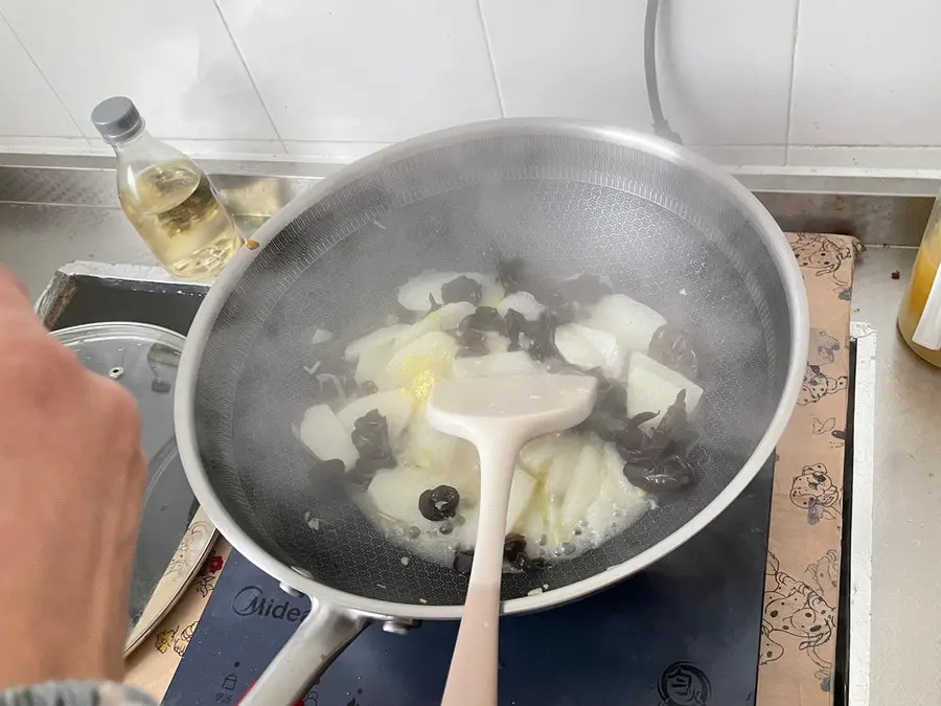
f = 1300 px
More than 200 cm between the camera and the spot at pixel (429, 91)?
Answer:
No
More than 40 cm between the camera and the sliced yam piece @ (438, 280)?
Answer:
Yes
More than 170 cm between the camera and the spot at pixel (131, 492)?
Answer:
No
